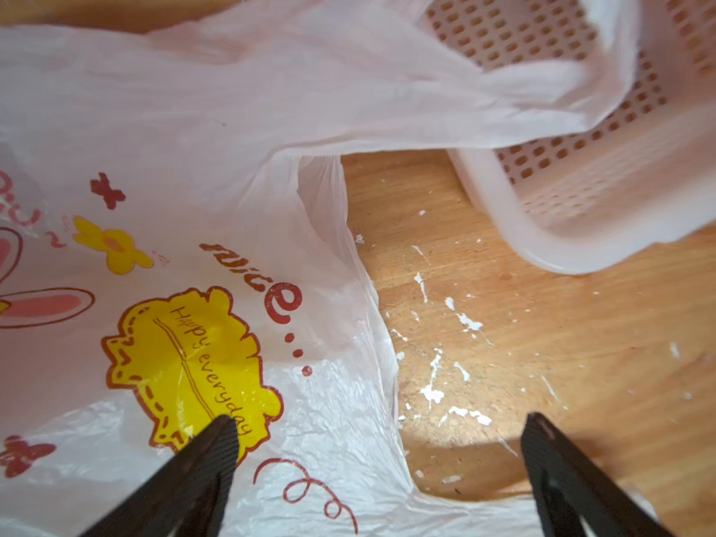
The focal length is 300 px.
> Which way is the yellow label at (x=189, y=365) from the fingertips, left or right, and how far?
108 mm left
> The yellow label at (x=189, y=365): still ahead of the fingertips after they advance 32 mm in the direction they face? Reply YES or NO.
YES
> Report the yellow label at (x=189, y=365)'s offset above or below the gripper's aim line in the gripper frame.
42 mm down
